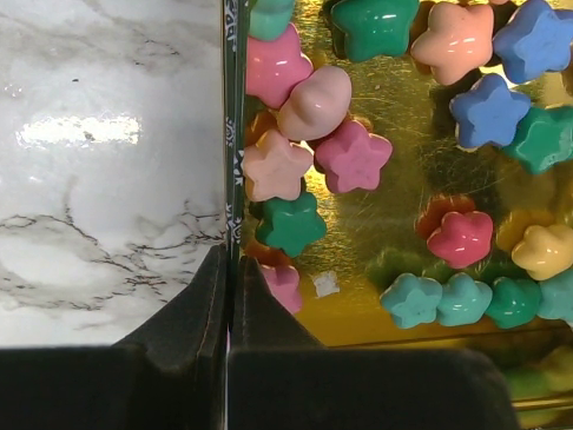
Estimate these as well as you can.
Q: whats closer to the camera the spot at pixel x=103, y=30 or the spot at pixel x=92, y=186
A: spot at pixel x=103, y=30
Q: I want to know how far the spot at pixel x=111, y=279 is from the camera. (in mm) Roughly is fine.
A: 174
Q: depth of the spot at pixel x=169, y=298
(in mm) Roughly is fine.
A: 183
